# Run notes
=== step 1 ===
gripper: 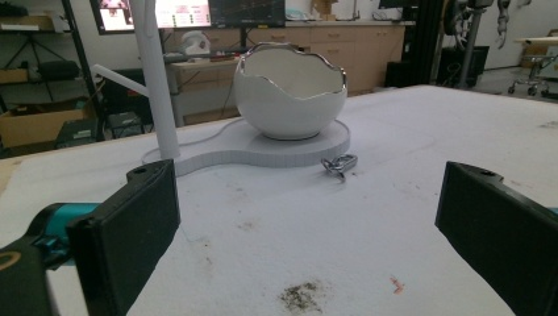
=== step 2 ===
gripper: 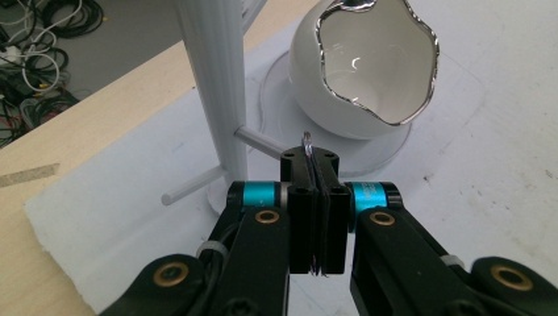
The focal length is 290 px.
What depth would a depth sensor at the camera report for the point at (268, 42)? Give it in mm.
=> 349 mm
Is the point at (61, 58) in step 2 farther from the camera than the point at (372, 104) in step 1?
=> Yep
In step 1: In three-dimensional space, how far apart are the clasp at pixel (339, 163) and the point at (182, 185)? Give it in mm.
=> 160 mm
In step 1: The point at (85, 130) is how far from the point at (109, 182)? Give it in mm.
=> 1346 mm
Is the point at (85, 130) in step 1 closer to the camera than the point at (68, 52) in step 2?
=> Nope
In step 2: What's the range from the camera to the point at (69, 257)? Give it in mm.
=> 234 mm
